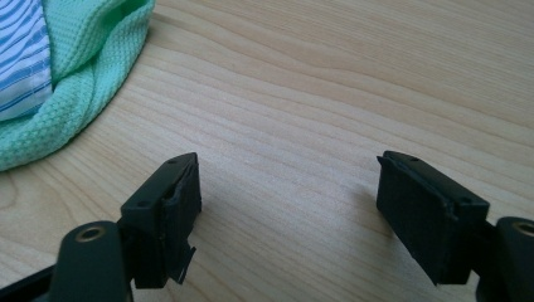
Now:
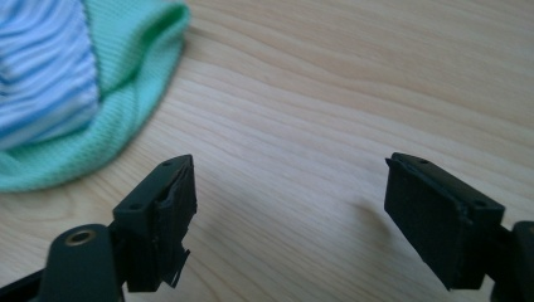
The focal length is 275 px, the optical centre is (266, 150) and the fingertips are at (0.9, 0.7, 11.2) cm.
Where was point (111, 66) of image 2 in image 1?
[67, 49]
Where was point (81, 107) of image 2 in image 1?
[31, 91]
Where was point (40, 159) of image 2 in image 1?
out of view
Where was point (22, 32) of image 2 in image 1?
out of view
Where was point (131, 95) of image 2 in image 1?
[89, 80]
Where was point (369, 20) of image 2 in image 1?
[339, 12]
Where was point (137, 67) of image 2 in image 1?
[97, 52]
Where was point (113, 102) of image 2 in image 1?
[69, 86]
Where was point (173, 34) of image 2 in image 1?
[137, 19]
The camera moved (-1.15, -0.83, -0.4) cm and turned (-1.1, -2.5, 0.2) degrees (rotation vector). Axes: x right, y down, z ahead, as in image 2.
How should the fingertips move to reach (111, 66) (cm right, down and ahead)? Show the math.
Match in image 1: (67, 49)
Lens distortion: small
Without the rotation = (67, 49) rotated by (1.1, 2.5, -0.2) degrees = (83, 47)
Shift in x = 83 − 111 = -28 px
Pixels from centre = 83 − 266 = -183 px
Depth = (focal length × move right − pixels from centre × move ahead) / shift = (275 × (-1.15) − (-183) × (-0.4)) / (-28) = (-316.25 − 73.2) / (-28) = -389.45 / (-28) = 13.9 cm
Right of the camera = (x − centre x) × depth / focal length = (111 − 266) × 13.9 / 275 = -7.8 cm
Down from the camera = (y − centre y) × depth / focal length = (66 − 150) × 13.9 / 275 = -4.2 cm
Offset = (right, down, depth) − fingertips = (-7.8, -4.2, 13.9) − (0.9, 0.7, 11.2) = (-8.7, -4.9, 2.7) cm
Between the fingers? no
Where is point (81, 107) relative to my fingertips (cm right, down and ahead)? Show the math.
Match in image 1: (31, 91)
Lens distortion: small
Without the rotation = (31, 91) rotated by (1.1, 2.5, -0.2) degrees = (50, 88)
Shift in x = 50 − 81 = -31 px
Pixels from centre = 50 − 266 = -216 px
Depth = (focal length × move right − pixels from centre × move ahead) / shift = (275 × (-1.15) − (-216) × (-0.4)) / (-31) = (-316.25 − 86.4) / (-31) = -402.65 / (-31) = 13.0 cm
Right of the camera ≈ -8.9 cm
Down from the camera ≈ -2.1 cm
Offset = (right, down, depth) − fingertips = (-8.9, -2.1, 13.0) − (0.9, 0.7, 11.2) = (-9.8, -2.8, 1.8) cm
Between the fingers? no
